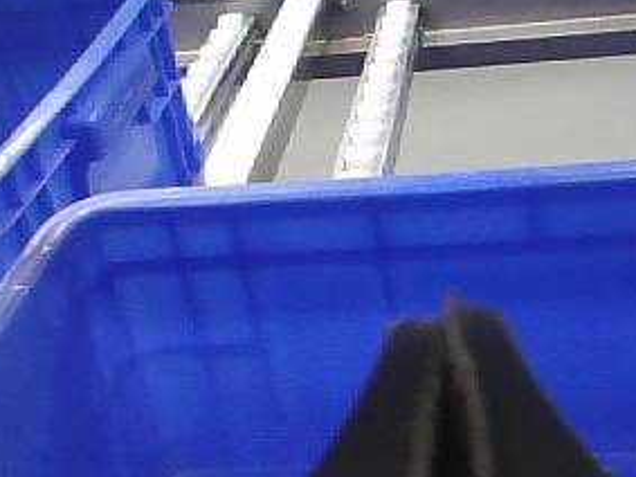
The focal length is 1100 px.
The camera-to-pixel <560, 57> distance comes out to 41.6in.
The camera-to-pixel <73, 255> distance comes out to 19.6in.
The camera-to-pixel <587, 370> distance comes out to 19.9in.
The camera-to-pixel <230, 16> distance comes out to 43.5in.
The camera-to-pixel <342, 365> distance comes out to 20.8in.
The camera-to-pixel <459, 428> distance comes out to 3.7in.
